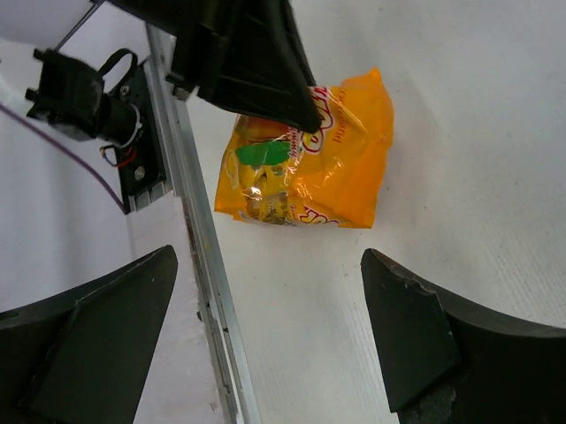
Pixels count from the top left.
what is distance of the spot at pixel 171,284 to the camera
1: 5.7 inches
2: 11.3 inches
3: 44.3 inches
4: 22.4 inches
1: 5.7 inches
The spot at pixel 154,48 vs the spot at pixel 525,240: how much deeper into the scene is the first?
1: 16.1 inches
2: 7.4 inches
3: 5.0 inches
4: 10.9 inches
4: 10.9 inches
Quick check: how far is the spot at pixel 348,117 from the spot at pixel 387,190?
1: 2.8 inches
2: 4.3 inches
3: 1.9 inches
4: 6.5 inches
2: 4.3 inches
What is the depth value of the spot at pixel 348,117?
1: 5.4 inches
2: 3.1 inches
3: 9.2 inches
3: 9.2 inches
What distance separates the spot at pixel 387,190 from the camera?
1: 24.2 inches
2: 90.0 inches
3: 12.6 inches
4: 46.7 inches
3: 12.6 inches
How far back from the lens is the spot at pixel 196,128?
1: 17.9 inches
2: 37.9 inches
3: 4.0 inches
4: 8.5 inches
1: 17.9 inches
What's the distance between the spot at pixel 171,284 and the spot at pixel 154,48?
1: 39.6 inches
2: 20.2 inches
2: 20.2 inches
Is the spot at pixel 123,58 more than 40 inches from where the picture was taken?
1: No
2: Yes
1: No
